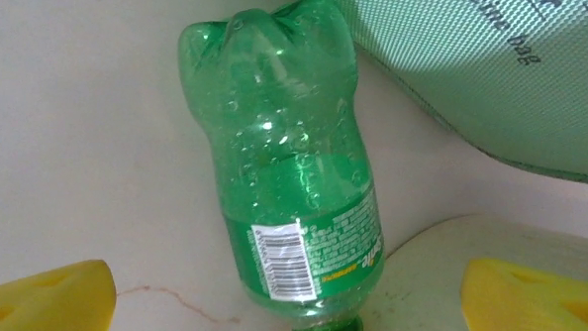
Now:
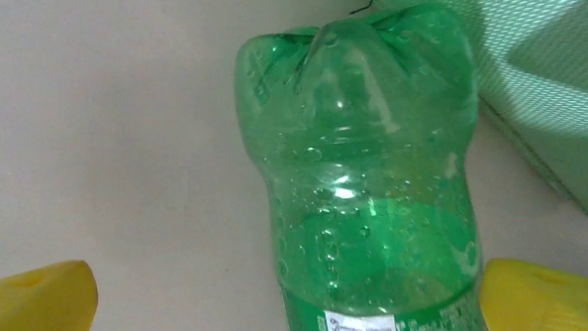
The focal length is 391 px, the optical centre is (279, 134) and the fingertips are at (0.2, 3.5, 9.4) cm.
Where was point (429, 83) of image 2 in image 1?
[313, 52]
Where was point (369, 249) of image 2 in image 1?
[278, 174]
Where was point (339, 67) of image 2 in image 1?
[247, 44]
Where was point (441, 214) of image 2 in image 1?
[331, 147]
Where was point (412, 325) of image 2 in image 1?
[313, 229]
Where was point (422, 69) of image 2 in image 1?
[308, 43]
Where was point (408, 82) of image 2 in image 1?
[297, 52]
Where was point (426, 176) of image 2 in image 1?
[317, 120]
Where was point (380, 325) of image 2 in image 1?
[290, 231]
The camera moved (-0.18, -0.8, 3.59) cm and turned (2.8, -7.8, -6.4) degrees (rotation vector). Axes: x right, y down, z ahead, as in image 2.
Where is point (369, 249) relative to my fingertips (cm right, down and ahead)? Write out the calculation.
Match in image 1: (278, 174)
Lens distortion: small
Corrected for the turn = (278, 174) rotated by (-2.8, 7.8, 6.4) degrees = (326, 196)
Disparity in y = 196 - 249 = -53 px
Pixels from centre = 196 - 134 = 62 px
Depth = (focal length * move down - pixels from centre * move ahead) / disparity = (391 * (-0.8) - 62 * 3.59) / (-53) = (-312.8 - 222.58) / (-53) = -535.38 / (-53) = 10.1 cm
Right of the camera = (x - centre x) * depth / focal length = (369 - 279) * 10.1 / 391 = 2.3 cm
Down from the camera = (y - centre y) * depth / focal length = (249 - 134) * 10.1 / 391 = 3.0 cm
Offset = (right, down, depth) - fingertips = (2.3, 3.0, 10.1) - (0.2, 3.5, 9.4) = (2.1, -0.5, 0.7) cm
Is that point where the fingertips would close? maybe
